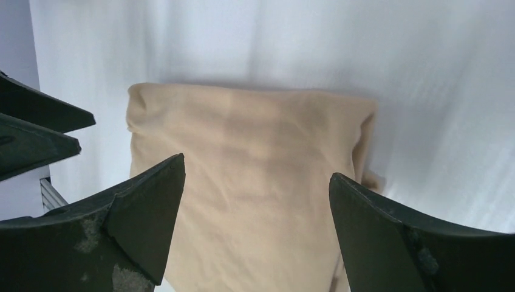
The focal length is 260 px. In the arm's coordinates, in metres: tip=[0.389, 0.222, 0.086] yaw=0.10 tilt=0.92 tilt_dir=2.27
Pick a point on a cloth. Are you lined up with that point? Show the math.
Cloth: pixel (265, 143)
Where the gripper would land if it went straight down: (297, 160)
Error right in the image ≈ -0.024 m
Error up in the image ≈ 0.011 m
Image right, in the arm's axes = (cos(yaw), sin(yaw)) = (cos(0.10), sin(0.10)) = (0.995, 0.100)
Image up, in the arm's axes = (-sin(yaw), cos(yaw)) = (-0.100, 0.995)
Move = error right × image right + error up × image up = -0.024 × (0.995, 0.100) + 0.011 × (-0.100, 0.995) = (-0.025, 0.009) m
Goal = tip + move = (0.389, 0.222) + (-0.025, 0.009) = (0.364, 0.231) m
Length of the move = √((-0.025)² + 0.009²) = 0.027 m
Lined up (within 0.02 m)? 0.027 ≥ 0.02, so no
